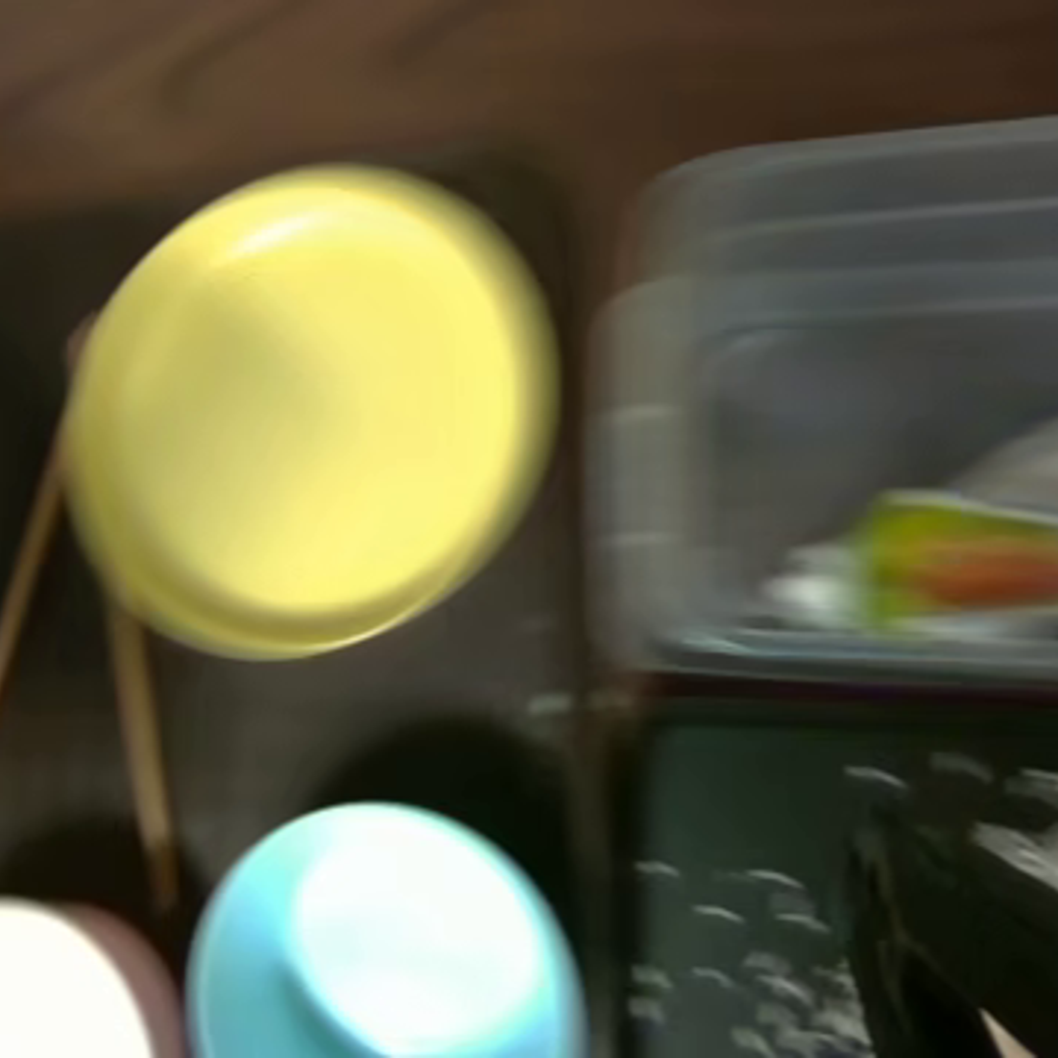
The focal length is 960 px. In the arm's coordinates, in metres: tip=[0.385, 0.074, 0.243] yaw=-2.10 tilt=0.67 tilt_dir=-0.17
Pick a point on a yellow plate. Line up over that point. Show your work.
Yellow plate: at (310, 415)
Spot straight below the gripper: (585, 762)
Error right in the picture ≈ -0.102 m
Error up in the picture ≈ 0.131 m
Picture right, in the arm's axes = (cos(yaw), sin(yaw)) = (cos(-2.10), sin(-2.10)) = (-0.505, -0.863)
Picture up, in the arm's axes = (-sin(yaw), cos(yaw)) = (0.863, -0.505)
Move = error right * picture right + error up * picture up = -0.102 * (-0.505, -0.863) + 0.131 * (0.863, -0.505) = (0.165, 0.022) m
Target = tip + move = (0.385, 0.074) + (0.165, 0.022) = (0.550, 0.096) m
Distance to move = sqrt(0.165^2 + 0.022^2) = 0.166 m
Lined up before moving (within 0.02 m)? 0.166 >= 0.02, so no
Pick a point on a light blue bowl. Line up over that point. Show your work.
Light blue bowl: at (374, 894)
Spot straight below the gripper: (585, 762)
Error right in the picture ≈ -0.074 m
Error up in the picture ≈ -0.047 m
Picture right, in the arm's axes = (cos(yaw), sin(yaw)) = (cos(-2.10), sin(-2.10)) = (-0.505, -0.863)
Picture up, in the arm's axes = (-sin(yaw), cos(yaw)) = (0.863, -0.505)
Move = error right * picture right + error up * picture up = -0.074 * (-0.505, -0.863) + (-0.047) * (0.863, -0.505) = (-0.003, 0.088) m
Target = tip + move = (0.385, 0.074) + (-0.003, 0.088) = (0.382, 0.162) m
Distance to move = sqrt((-0.003)^2 + 0.088^2) = 0.088 m
Lined up before moving (within 0.02 m)? 0.088 >= 0.02, so no
